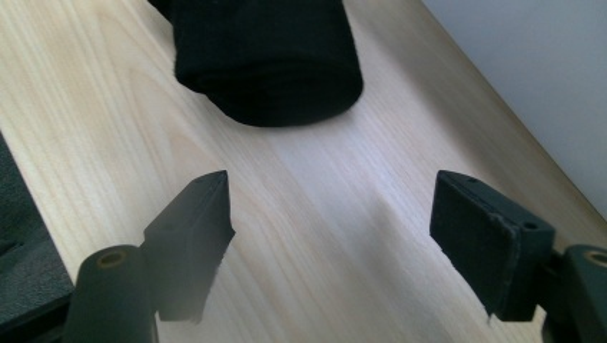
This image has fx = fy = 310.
I'd like the distance from the camera to the sock at (268, 60). Report lengths in m. Just the number.
Answer: 0.110
How far is the surface at (222, 216) from where the picture was taken? Report lengths in m. Just the number.
Answer: 0.092
What depth does the camera see the surface at (108, 137) at? Report lengths in m. Just the number.
Answer: 0.151
Say whether the surface at (109, 272) is located less than 0.04 metres from the camera that shot this.
Answer: No.
